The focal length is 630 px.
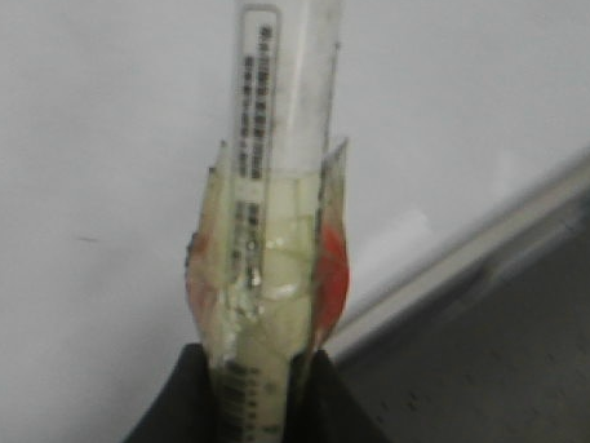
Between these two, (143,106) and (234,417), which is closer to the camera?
(234,417)

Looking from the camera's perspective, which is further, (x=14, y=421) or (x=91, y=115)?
(x=14, y=421)

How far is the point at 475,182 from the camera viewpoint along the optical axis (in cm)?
26.7

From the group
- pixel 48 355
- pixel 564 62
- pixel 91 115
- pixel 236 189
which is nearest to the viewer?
pixel 236 189

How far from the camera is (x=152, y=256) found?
8.94 inches

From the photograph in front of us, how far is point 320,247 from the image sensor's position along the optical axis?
0.089 metres

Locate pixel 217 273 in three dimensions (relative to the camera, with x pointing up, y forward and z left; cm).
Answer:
(-0.7, 9.0, 1.1)

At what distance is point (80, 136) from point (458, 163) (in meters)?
0.147

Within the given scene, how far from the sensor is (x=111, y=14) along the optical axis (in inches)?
7.36

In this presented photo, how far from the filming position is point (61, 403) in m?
0.240

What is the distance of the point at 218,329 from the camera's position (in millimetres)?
91

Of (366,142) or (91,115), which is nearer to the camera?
(91,115)

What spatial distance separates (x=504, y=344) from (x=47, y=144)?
985mm

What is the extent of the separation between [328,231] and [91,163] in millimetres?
135

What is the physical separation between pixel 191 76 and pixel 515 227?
16.0 cm

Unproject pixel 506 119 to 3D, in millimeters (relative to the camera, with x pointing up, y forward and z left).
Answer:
(40, 258, -83)

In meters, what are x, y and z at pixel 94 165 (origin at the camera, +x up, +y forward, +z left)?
(0.018, 0.205, 0.065)

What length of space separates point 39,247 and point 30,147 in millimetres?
35

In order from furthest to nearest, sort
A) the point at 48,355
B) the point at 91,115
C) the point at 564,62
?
the point at 564,62, the point at 48,355, the point at 91,115

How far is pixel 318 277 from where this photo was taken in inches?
3.57

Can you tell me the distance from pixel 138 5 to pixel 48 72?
3.4 centimetres

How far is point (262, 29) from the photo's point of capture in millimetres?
77

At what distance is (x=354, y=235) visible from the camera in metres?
0.257
